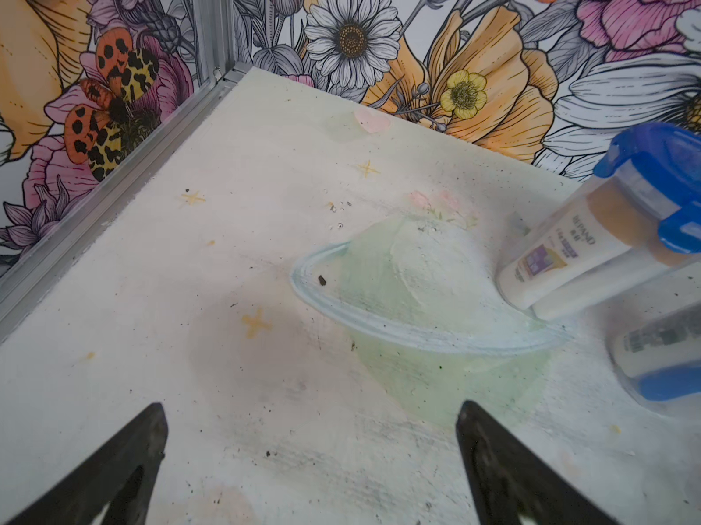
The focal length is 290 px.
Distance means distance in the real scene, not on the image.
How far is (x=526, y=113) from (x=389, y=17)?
219 mm

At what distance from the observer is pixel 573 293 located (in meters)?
0.26

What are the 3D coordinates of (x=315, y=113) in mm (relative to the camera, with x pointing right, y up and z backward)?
(-48, 183, -380)

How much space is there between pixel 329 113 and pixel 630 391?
405 millimetres

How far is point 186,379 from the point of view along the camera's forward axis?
190mm

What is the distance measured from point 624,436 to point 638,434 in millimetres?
14

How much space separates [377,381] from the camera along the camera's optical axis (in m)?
0.23

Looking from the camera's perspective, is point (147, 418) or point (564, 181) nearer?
point (147, 418)

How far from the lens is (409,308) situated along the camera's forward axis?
0.27 metres

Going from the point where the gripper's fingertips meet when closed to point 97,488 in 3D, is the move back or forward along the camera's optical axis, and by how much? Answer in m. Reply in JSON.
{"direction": "back", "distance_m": 0.035}

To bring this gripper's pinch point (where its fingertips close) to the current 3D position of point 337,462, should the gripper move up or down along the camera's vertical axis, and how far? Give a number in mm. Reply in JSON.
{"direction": "down", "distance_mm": 72}

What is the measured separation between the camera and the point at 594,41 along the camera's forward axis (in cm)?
35.5

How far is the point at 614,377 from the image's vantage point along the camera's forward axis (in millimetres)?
290

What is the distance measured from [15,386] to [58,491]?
18.0 cm

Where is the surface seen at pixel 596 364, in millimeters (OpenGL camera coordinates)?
(213, -84, -291)

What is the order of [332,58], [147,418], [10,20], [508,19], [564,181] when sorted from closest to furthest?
[147,418] → [10,20] → [508,19] → [332,58] → [564,181]

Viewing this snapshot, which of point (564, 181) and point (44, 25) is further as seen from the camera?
point (564, 181)

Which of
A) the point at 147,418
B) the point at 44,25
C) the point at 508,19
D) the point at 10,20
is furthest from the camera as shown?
the point at 508,19

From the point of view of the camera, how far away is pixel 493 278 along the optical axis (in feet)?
1.02

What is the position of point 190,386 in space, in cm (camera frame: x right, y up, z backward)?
(-10.8, -7.8, -18.8)

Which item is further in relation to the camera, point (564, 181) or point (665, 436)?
point (564, 181)

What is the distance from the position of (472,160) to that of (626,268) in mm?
230

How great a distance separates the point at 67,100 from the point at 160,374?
0.810ft

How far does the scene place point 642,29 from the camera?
342mm

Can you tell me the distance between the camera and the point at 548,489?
6.9cm

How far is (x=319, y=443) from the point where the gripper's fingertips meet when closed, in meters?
0.12

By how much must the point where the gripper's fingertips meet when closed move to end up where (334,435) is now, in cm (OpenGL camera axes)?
(0.0, -6.0, -10.4)
